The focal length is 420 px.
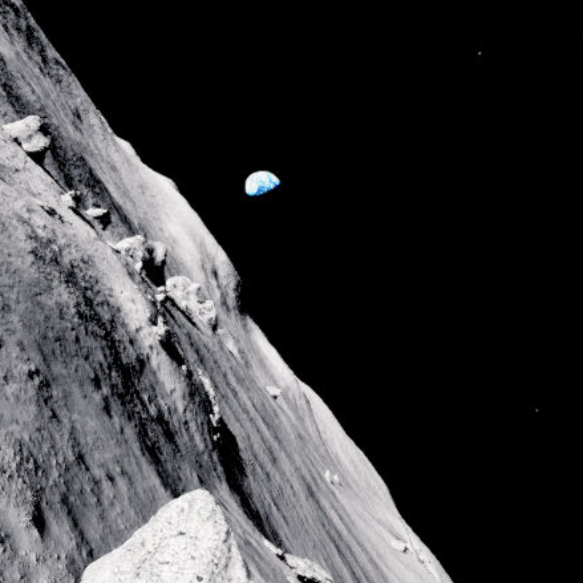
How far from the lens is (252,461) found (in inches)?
2113

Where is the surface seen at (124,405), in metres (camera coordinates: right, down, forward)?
(-6.61, 4.37, 16.54)

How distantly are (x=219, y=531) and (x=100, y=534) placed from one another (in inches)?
110

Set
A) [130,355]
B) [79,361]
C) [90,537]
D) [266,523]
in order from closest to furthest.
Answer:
[90,537] → [79,361] → [130,355] → [266,523]

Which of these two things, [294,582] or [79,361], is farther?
[294,582]

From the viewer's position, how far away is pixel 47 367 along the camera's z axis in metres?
11.7

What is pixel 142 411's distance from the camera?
62.0 feet

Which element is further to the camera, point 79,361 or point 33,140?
point 33,140

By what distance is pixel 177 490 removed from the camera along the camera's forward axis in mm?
15191

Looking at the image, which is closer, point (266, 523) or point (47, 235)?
point (47, 235)

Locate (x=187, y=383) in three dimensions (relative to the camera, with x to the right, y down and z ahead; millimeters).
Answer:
(-8917, 7487, 35908)

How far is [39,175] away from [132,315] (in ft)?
97.7

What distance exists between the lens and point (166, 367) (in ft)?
105

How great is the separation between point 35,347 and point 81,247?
25.5 meters

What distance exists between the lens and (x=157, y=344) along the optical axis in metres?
33.0

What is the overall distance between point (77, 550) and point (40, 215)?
3010cm

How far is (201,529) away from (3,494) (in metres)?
2.98

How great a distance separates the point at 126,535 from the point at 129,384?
1166cm

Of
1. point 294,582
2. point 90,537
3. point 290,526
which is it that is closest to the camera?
point 90,537

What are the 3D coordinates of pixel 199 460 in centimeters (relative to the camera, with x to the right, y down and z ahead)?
(-540, 942, 2495)

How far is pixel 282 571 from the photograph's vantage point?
18.5m

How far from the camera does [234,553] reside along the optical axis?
7.03 m

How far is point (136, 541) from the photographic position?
692 cm
